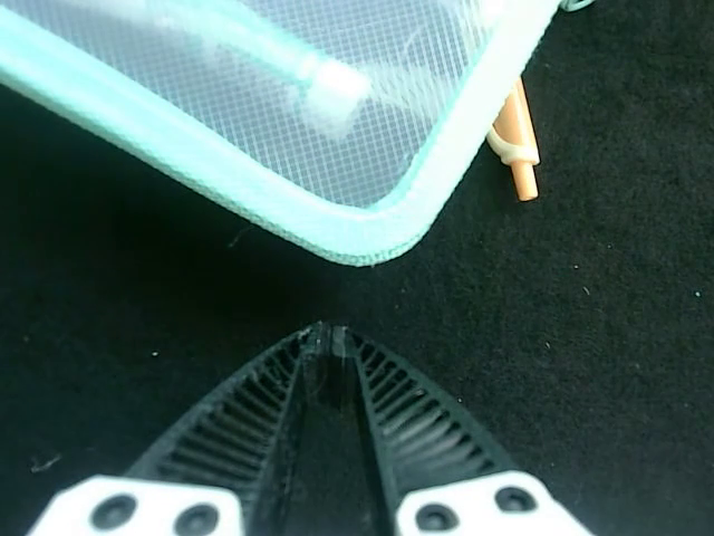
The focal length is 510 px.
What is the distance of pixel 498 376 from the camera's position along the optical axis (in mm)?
162

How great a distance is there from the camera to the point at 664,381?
168 mm

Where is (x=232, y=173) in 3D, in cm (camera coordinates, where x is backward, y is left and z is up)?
(-12.2, 2.8, 2.1)

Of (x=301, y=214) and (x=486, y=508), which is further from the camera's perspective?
(x=301, y=214)

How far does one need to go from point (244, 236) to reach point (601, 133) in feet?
0.417

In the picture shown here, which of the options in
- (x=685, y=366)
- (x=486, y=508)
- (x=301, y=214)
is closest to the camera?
(x=486, y=508)

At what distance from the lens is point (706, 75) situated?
0.605 feet

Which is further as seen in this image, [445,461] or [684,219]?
[684,219]

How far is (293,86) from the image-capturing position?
0.163 m

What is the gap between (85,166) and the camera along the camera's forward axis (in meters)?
0.157

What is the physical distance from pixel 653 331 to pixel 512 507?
0.392ft

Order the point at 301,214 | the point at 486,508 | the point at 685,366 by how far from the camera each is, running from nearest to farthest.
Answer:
the point at 486,508
the point at 301,214
the point at 685,366

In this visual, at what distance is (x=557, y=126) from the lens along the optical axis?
17.6 cm

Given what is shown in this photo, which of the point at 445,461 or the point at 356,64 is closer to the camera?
the point at 445,461

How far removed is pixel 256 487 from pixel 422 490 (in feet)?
0.089

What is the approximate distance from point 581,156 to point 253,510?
0.153m

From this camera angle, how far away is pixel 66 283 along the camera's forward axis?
152 millimetres

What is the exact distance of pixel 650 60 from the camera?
0.599 ft

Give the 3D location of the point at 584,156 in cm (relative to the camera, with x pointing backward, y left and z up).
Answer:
(-17.5, -8.0, 3.6)

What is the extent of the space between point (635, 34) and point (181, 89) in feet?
0.526

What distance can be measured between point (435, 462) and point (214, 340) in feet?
0.289

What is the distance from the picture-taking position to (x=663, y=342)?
0.557ft

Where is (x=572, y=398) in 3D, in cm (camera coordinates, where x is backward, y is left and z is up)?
(-16.4, -7.1, -4.4)
